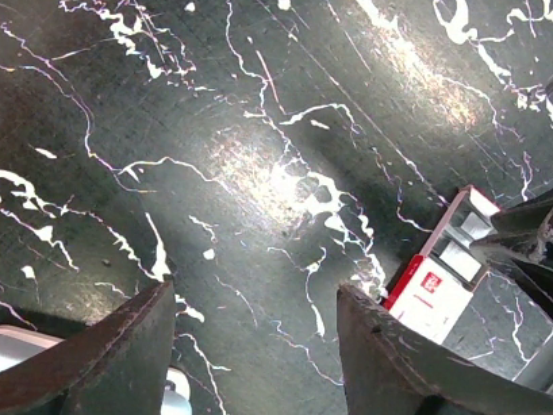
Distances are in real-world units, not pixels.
From the spot at pixel (50, 41) to the spot at pixel (522, 49) it is 26.0 cm.
Relative to the camera, the spot at pixel (69, 64) sits at a depth of 25.6 cm.
The distance from the camera to the spot at pixel (499, 50) is 31.0 cm.
The spot at pixel (239, 287) has a depth from the camera of 28.2 cm.
The spot at pixel (522, 49) has a depth from the camera of 31.3 cm.
Going straight from the spot at pixel (499, 50) to the spot at pixel (35, 158) covers 26.1 cm.
Looking at the spot at pixel (507, 161) and the spot at pixel (35, 158), the one further back is the spot at pixel (507, 161).
